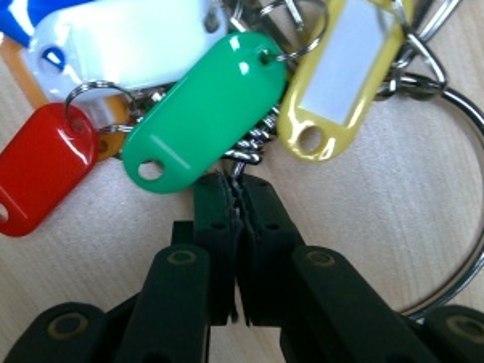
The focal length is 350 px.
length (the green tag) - 0.051 m
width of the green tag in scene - 0.021 m
